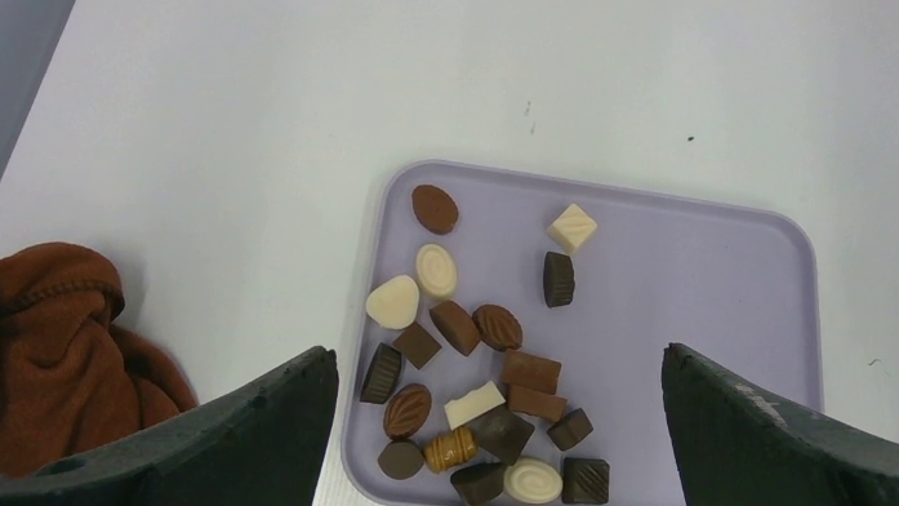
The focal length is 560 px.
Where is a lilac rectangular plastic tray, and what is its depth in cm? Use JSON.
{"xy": [695, 270], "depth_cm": 39.2}
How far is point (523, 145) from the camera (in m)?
0.402
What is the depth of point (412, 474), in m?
0.322
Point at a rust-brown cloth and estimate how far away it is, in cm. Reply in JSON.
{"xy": [61, 381], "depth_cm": 27.7}
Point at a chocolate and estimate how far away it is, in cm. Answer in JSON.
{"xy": [498, 325], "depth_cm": 34.9}
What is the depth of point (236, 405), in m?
0.100
